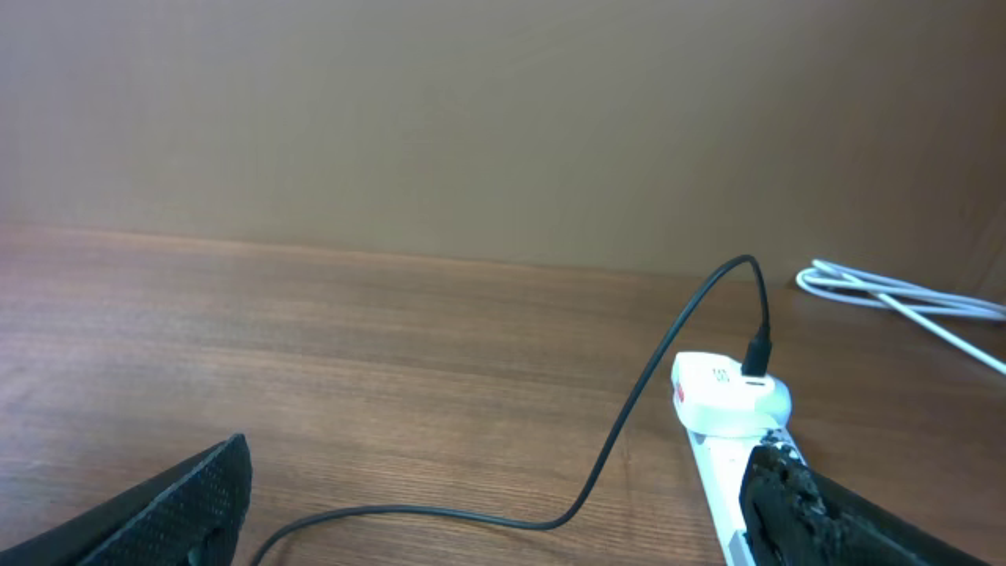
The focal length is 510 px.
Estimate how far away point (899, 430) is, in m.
0.385
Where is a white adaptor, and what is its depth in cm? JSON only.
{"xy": [731, 406], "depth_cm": 32.4}
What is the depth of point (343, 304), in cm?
52.3
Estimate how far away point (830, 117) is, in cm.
53.6
